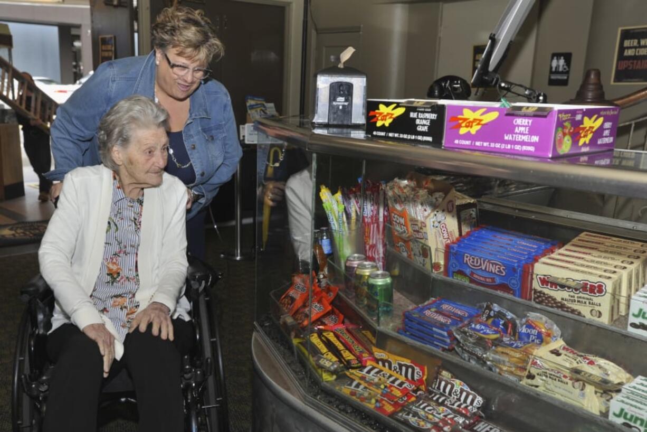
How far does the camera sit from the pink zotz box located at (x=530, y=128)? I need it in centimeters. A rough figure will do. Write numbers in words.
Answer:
one hundred seventy-seven centimetres
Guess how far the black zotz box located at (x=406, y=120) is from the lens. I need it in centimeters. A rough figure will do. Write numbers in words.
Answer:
two hundred three centimetres
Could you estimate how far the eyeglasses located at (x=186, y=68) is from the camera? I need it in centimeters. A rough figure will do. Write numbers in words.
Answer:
two hundred sixty-three centimetres
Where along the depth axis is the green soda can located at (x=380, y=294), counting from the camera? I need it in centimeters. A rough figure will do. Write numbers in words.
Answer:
two hundred twenty-one centimetres
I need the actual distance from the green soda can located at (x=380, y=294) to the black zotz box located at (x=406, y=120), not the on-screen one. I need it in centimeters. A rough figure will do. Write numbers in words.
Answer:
forty-six centimetres
